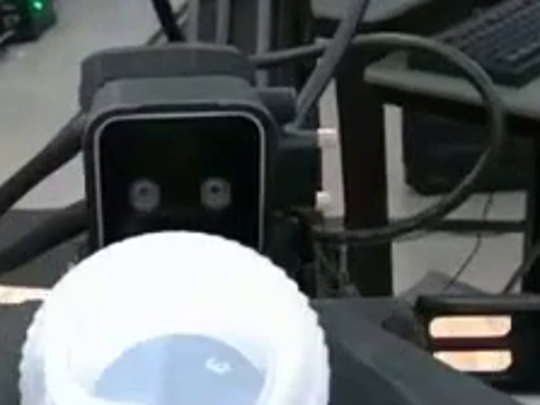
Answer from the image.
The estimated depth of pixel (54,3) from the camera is 521.1 cm.
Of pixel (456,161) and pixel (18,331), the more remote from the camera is pixel (456,161).
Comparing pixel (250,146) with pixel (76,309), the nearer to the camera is pixel (76,309).
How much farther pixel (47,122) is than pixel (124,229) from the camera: 343.6 cm.
